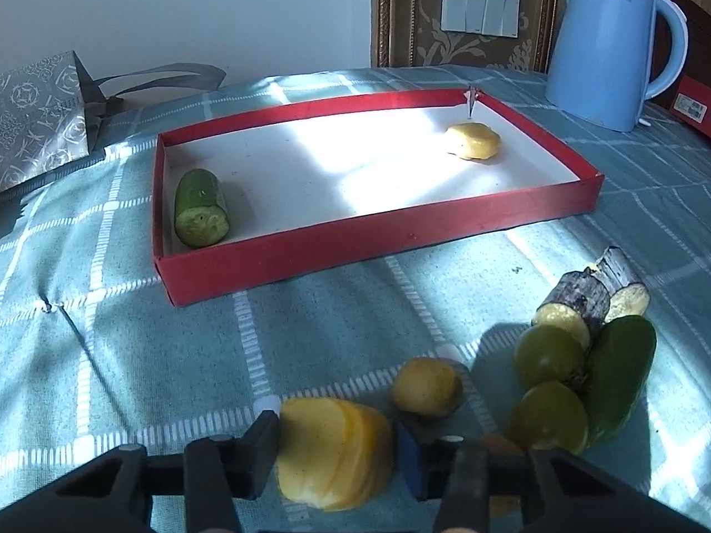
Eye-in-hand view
Question: Tell me which of the red tray at pixel (379,245) and the dark green cucumber at pixel (621,378) is more distant from the lens.
Answer: The red tray

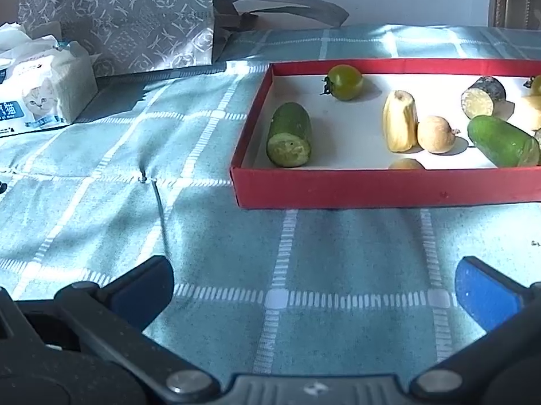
Question: Tell me which of the grey patterned bag at pixel (128,22) and the tissue pack at pixel (34,93) is more distant from the lens.
Answer: The grey patterned bag

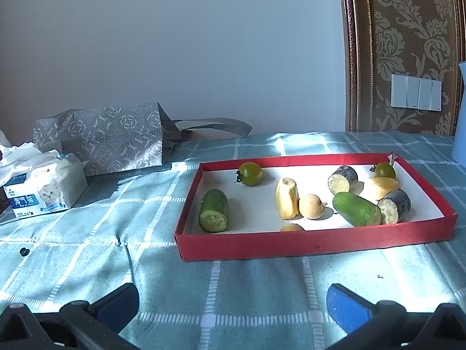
Question: Tell me which of the tissue pack at pixel (44,189) and the grey patterned bag at pixel (105,142) is more distant from the lens.
Answer: The grey patterned bag

